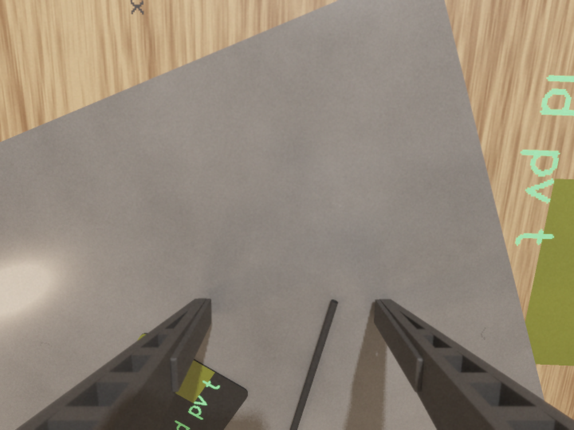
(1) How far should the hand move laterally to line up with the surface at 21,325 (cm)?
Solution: 11.6 centimetres left
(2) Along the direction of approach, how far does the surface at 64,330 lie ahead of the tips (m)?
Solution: Approximately 0.005 metres
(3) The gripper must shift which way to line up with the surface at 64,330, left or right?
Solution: Left
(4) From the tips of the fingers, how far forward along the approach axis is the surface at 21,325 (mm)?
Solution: Approximately 6 millimetres
